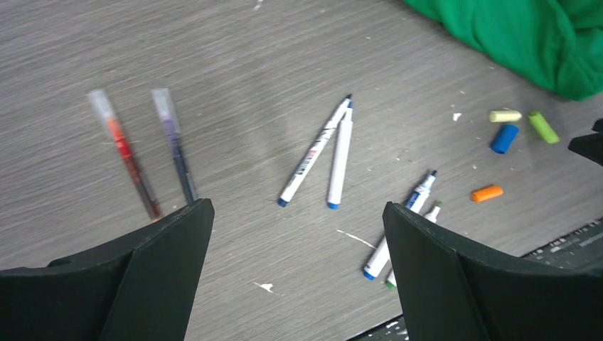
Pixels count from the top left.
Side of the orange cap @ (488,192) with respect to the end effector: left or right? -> I'm going with right.
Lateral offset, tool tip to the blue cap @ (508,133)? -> About 23.2 cm right.
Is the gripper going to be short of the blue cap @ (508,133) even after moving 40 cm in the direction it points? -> no
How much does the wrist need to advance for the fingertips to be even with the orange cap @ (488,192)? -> Roughly 12.3 cm ahead of the tips.
